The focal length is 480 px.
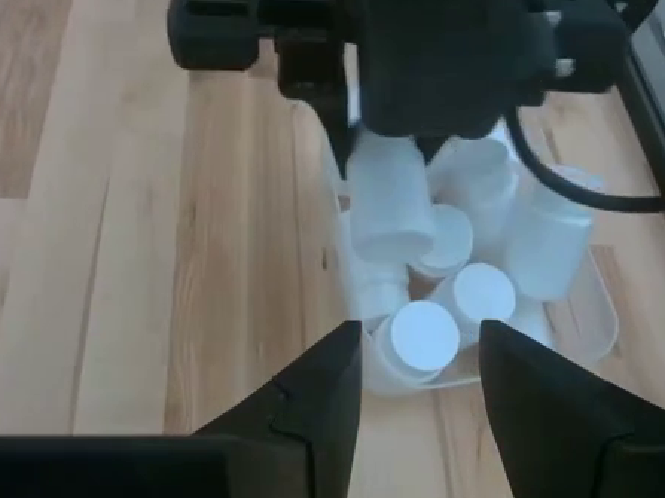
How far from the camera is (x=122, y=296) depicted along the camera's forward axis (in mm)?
294

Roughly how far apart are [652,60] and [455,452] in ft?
7.648

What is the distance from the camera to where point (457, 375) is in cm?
30.0

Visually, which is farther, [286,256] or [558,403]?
[286,256]

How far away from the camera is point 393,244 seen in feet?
0.740

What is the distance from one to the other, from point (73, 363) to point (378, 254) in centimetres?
17.8

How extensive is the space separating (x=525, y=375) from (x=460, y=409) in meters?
0.238

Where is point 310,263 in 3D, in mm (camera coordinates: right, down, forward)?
(-14, 10, 322)

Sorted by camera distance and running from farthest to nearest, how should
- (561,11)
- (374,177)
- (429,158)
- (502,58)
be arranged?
(429,158)
(374,177)
(561,11)
(502,58)

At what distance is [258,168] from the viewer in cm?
34.8

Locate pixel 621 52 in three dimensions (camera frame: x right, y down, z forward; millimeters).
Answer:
(117, -80, 186)

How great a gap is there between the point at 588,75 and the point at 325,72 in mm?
108

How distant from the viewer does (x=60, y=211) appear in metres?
0.311

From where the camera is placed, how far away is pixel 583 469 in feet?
0.192

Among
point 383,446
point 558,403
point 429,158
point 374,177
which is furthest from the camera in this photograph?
point 383,446

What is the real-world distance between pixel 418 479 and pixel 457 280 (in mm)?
120

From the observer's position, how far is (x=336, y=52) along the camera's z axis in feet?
0.644

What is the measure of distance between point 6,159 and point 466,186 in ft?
0.933

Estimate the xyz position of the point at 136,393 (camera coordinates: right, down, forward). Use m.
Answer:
(-0.106, 0.079, 0.271)

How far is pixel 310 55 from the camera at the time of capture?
196mm

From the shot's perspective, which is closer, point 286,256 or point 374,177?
point 374,177

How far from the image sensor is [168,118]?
13.93 inches

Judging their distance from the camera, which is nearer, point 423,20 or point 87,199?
point 423,20
